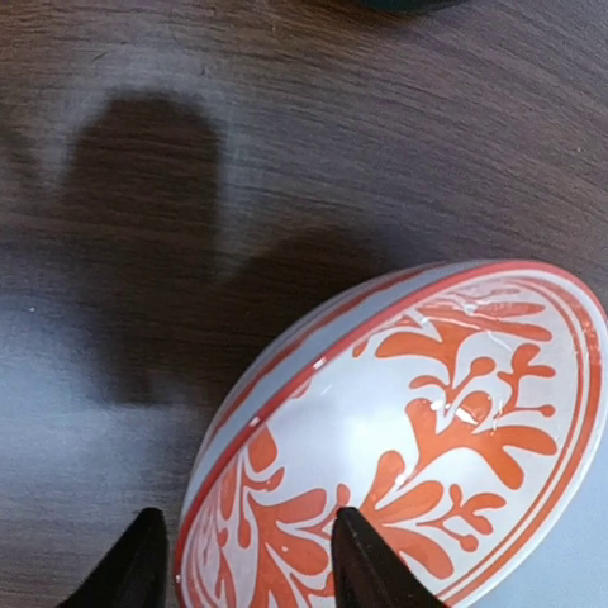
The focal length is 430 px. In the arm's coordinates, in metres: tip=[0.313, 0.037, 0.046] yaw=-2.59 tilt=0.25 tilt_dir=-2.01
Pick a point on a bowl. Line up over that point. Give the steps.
Bowl: at (426, 419)
Spot straight below the gripper: (243, 514)
Gap right in the image ≈ 0.058 m
Gap up in the image ≈ 0.012 m
Image right, in the arm's axes = (cos(yaw), sin(yaw)) = (cos(-2.59), sin(-2.59)) = (-0.852, -0.524)
Image up, in the arm's axes = (-sin(yaw), cos(yaw)) = (0.524, -0.852)
Move = gap right · image right + gap up · image up = 0.058 · (-0.852, -0.524) + 0.012 · (0.524, -0.852) = (-0.043, -0.041) m
Goal = tip + move = (0.313, 0.037) + (-0.043, -0.041) = (0.270, -0.004) m
Distance to move = √((-0.043)² + (-0.041)²) = 0.059 m
Lined up before moving (within 0.02 m)? 0.059 ≥ 0.02, so no
